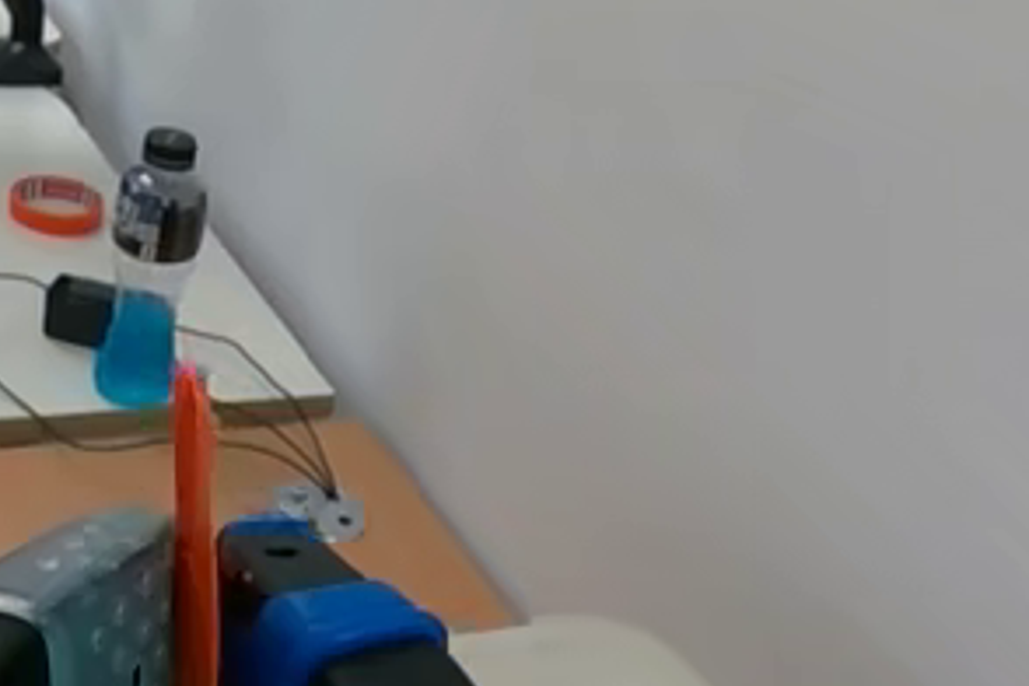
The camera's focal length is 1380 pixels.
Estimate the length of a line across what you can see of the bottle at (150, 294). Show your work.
True size ≈ 22.7 cm
Opposite edges: (136, 408), (171, 130)
Size in the image = √((171 - 136)² + (408 - 130)²) = 280 px
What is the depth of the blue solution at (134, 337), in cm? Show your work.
True size ≈ 9.4 cm
Opposite edges: (134, 292), (134, 407)
Size in the image = 407 - 292 = 115 px
Distance = focal length · true size / size in the image = 1380 · 9.4 / 115 = 112.8 cm
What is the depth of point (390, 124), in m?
1.106
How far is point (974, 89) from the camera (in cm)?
64.8
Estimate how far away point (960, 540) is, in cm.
68.5
